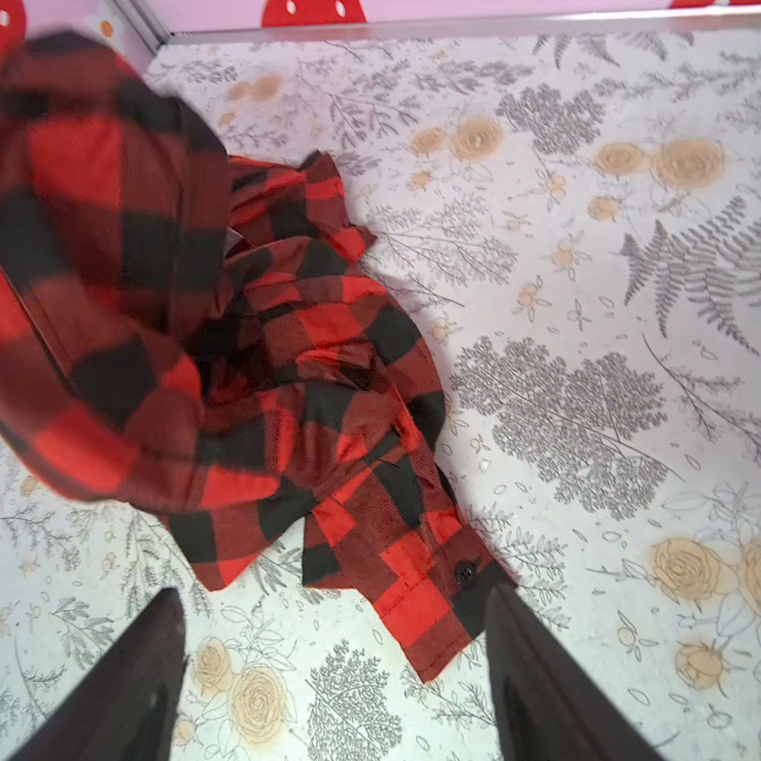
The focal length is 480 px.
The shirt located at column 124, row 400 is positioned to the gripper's left.
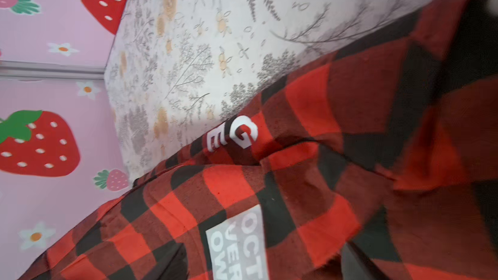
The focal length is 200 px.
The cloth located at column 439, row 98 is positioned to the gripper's right.
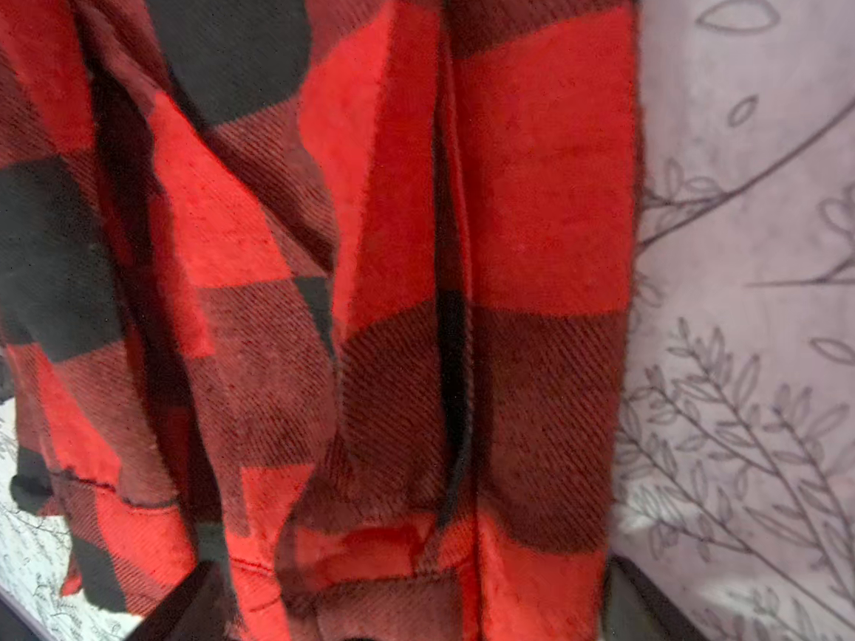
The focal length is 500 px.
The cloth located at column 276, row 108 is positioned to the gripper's left.
